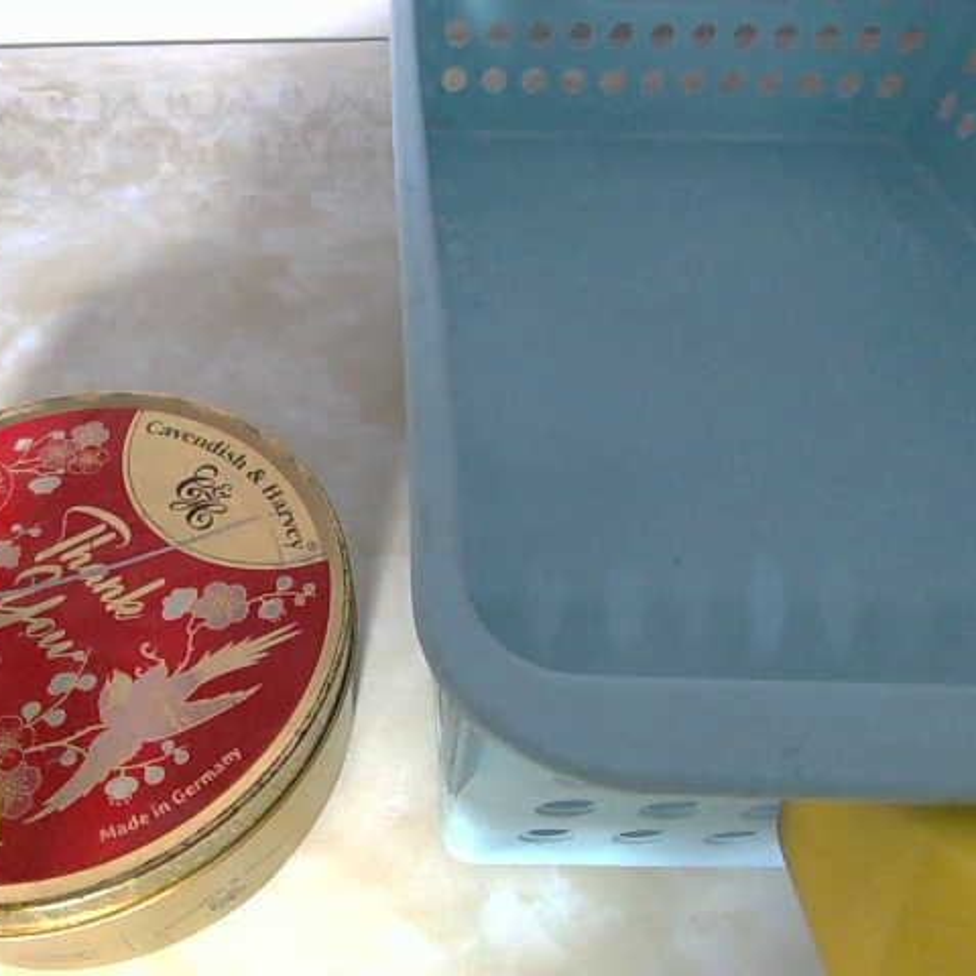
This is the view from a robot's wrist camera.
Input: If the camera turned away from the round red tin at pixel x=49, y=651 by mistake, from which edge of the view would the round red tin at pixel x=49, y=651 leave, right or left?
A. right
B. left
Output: B
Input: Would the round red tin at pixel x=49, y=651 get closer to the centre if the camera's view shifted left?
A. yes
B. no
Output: A
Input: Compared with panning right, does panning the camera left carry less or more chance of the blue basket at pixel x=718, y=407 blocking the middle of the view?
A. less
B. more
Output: A
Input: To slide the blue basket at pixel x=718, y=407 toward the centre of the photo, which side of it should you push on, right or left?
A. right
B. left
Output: A
